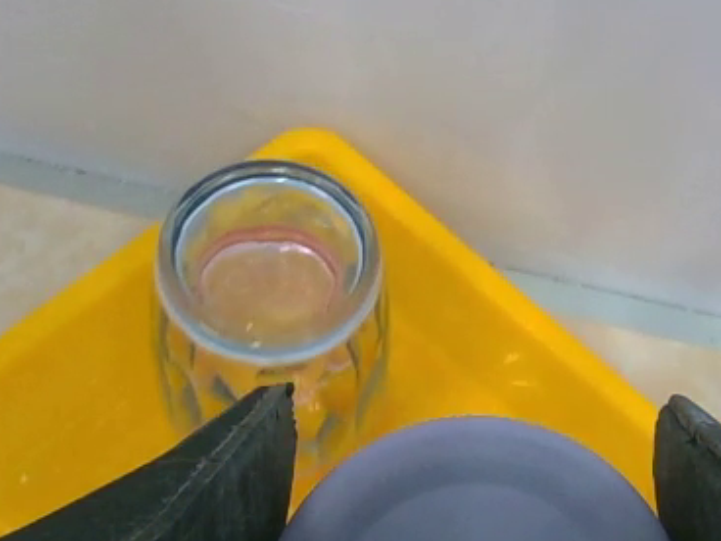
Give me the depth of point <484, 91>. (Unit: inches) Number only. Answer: 12.2
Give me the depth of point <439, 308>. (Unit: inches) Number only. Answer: 13.4
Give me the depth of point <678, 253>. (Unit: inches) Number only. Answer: 14.2
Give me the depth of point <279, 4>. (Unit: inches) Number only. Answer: 11.9
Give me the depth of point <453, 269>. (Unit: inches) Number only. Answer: 12.5
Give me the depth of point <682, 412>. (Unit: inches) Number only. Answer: 5.0
